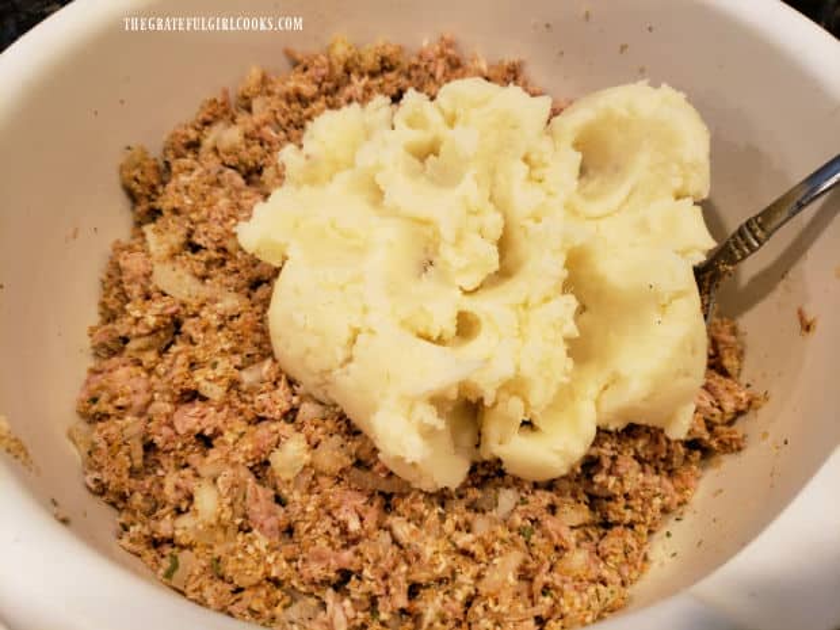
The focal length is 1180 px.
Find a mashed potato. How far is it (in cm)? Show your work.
Position in the image: (491, 274)
Edges: (275, 290), (710, 245)
Span in the image = √((710 − 275)² + (290 − 245)²) = 437 px
Real span ≈ 13.0 cm
Depth = focal length × real span / span in the image = 1180 × 13.0 / 437 = 35.1 cm
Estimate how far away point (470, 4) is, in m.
0.421
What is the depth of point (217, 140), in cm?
41.0
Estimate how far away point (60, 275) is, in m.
0.371
